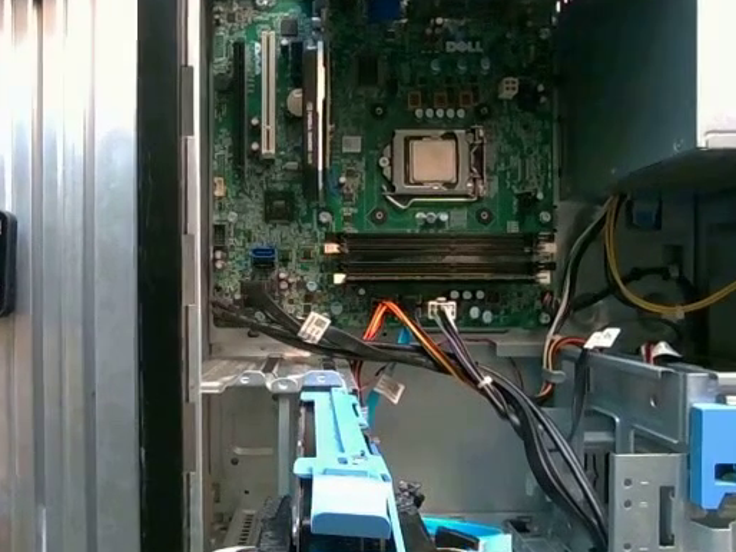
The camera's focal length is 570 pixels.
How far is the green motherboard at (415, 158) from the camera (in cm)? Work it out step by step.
True span ≈ 24.4 cm
Endpoints: (212, 158), (553, 158)
Apparent span = 553 - 212 = 341 px
Depth = focal length * true span / apparent span = 570 * 24.4 / 341 = 40.8 cm
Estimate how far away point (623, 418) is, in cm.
31.3
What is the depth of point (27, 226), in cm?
42.3
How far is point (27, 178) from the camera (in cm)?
42.3
